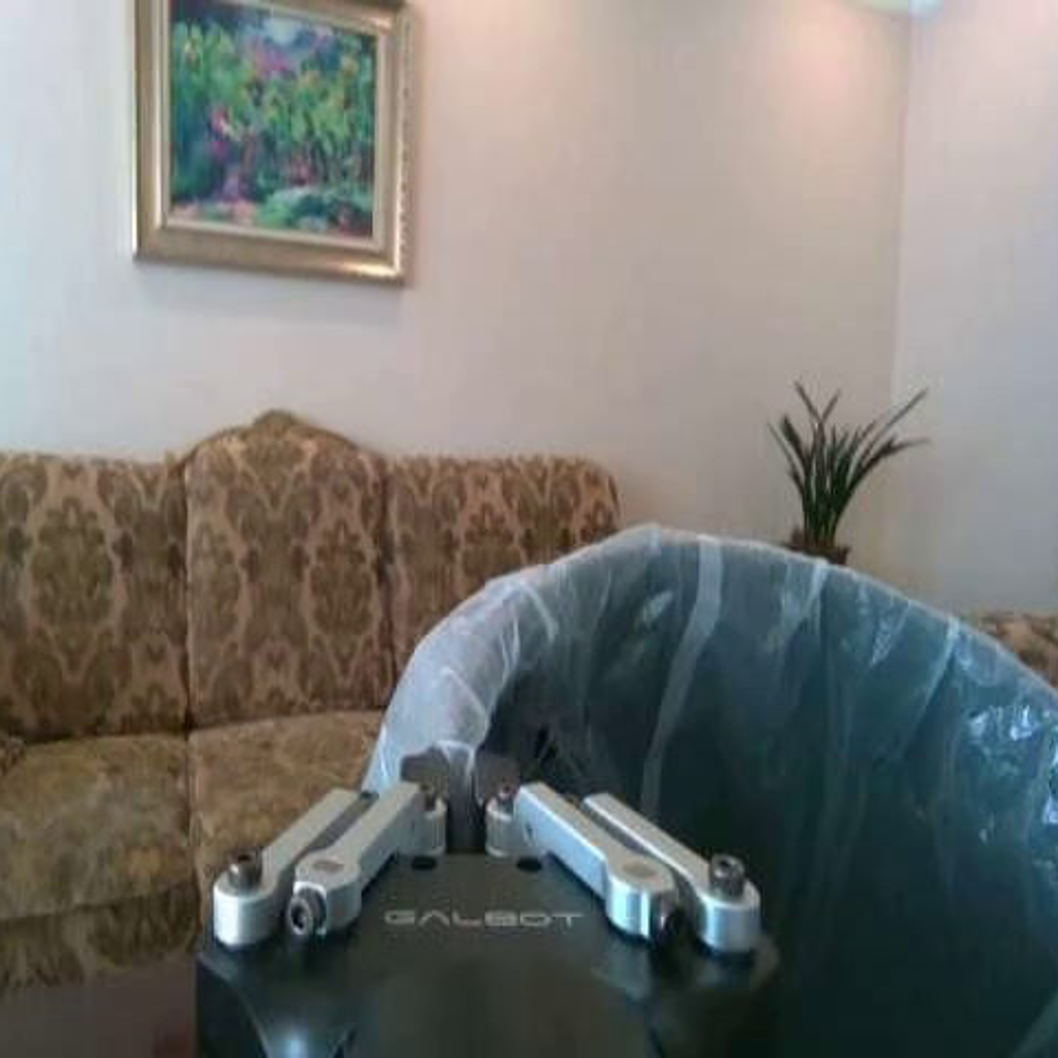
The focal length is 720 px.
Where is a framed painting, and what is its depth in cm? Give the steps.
Position in the image: (270, 100)
Opposite edges: (137, 141), (406, 141)
Span in the image = 406 − 137 = 269 px
True span ≈ 77.4 cm
Depth = focal length × true span / span in the image = 720 × 77.4 / 269 = 207.2 cm
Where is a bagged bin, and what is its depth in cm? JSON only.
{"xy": [915, 803], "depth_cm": 27.4}
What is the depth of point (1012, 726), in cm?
25.6
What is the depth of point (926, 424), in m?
2.90
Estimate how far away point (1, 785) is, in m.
1.38
